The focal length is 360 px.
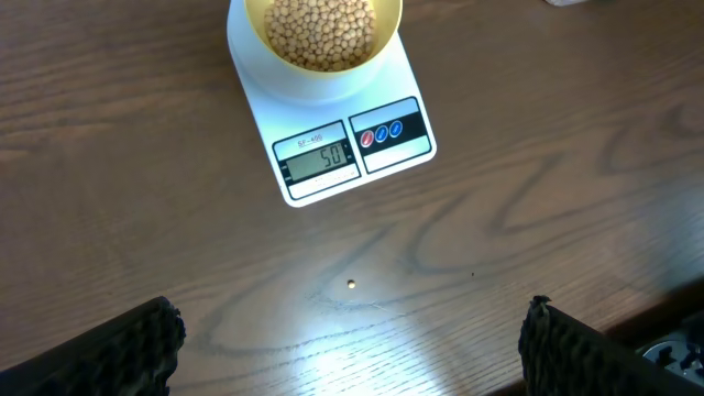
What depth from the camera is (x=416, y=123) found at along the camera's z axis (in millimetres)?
338

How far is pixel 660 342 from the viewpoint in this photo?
0.362 metres

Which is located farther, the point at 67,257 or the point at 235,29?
the point at 67,257

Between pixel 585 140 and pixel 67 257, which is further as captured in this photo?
pixel 585 140

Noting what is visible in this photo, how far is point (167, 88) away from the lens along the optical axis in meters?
0.330

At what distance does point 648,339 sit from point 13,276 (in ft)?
2.006

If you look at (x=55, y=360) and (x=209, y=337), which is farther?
(x=209, y=337)

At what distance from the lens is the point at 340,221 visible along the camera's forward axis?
345 mm

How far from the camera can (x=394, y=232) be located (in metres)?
0.351

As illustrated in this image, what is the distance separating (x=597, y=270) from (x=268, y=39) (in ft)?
1.305

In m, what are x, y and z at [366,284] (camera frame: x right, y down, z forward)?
(0.011, 0.083, 0.346)

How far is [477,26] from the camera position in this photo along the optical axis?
371 mm

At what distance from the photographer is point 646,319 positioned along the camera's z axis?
38.0 centimetres

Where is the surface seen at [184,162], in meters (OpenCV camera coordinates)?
(-0.158, -0.034, 0.330)

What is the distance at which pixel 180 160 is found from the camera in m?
0.329

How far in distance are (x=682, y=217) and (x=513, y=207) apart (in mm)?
201

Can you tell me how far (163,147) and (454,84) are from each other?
11.42 inches
